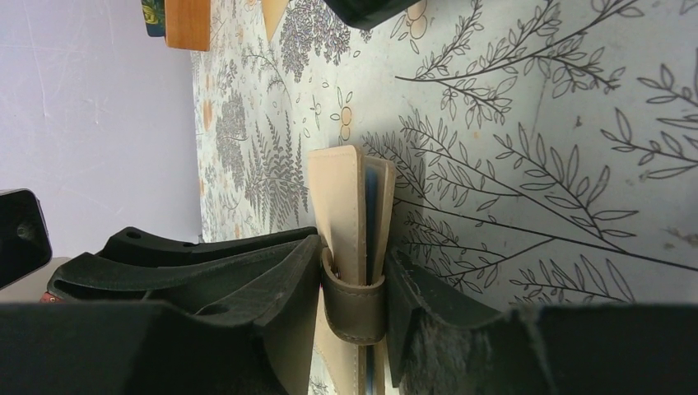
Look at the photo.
[request] Distance of the tan card holder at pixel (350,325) from the lens?
A. 12.8 cm
B. 8.0 cm
[reply] A. 12.8 cm
